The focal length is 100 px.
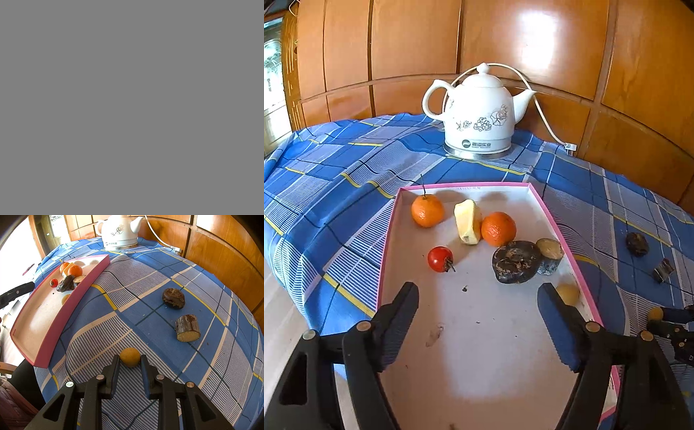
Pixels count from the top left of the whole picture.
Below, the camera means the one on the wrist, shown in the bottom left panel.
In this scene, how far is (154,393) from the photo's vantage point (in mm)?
64

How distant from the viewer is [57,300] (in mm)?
180

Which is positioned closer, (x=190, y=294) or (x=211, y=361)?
(x=211, y=361)

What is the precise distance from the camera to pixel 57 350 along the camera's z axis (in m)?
0.129

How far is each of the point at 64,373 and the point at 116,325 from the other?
100mm

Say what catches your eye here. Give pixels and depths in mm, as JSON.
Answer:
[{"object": "small yellow ball", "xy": [130, 357], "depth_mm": 112}, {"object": "blue plaid cloth", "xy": [148, 284], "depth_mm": 194}]

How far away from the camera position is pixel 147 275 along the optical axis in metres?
0.208

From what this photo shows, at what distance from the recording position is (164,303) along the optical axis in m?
0.171

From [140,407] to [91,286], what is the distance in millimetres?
224

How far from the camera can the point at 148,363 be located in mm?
100

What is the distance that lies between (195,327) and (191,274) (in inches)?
8.56

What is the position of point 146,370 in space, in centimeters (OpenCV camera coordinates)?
(1.6, 3.7, 8.9)

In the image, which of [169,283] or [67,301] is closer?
[67,301]

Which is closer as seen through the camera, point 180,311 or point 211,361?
point 211,361

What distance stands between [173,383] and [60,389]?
3.53 inches

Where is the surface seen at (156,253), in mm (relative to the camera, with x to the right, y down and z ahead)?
(92, -269, 272)

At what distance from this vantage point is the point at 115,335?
0.469 feet

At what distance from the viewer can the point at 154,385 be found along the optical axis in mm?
71
